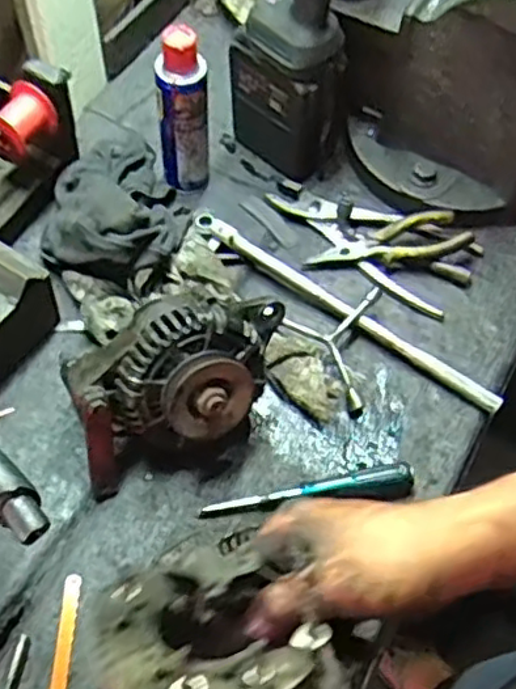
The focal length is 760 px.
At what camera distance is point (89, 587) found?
0.63 m

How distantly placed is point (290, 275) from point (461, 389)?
0.21 meters

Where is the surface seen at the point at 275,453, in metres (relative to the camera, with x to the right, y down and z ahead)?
(0.017, 0.107, 0.715)

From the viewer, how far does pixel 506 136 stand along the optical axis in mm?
820

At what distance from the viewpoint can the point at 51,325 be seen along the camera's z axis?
767 mm

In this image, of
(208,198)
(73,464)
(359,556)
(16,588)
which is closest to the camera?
(359,556)

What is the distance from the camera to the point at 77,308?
30.52 inches

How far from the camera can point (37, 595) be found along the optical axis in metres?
0.63

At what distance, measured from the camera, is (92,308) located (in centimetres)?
74.5

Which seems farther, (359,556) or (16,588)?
(16,588)

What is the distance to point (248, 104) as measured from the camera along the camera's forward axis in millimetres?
878

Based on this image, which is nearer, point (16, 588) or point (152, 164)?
point (16, 588)

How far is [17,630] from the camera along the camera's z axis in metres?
0.61

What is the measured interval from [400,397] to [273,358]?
13.4 centimetres

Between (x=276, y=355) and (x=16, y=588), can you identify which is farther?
(x=276, y=355)

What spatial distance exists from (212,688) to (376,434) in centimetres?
46.4

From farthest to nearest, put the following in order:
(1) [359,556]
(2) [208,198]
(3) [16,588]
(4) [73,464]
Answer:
(2) [208,198] → (4) [73,464] → (3) [16,588] → (1) [359,556]

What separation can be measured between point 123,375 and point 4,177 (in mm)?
318

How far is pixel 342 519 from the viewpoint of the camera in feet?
1.28

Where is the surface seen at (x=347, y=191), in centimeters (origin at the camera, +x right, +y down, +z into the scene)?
(10.2, -16.6, 89.1)

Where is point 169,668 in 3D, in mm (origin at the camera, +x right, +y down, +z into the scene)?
(-37, 136, 300)

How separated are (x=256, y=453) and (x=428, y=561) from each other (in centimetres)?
35.5

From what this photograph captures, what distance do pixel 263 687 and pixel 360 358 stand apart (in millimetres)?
512
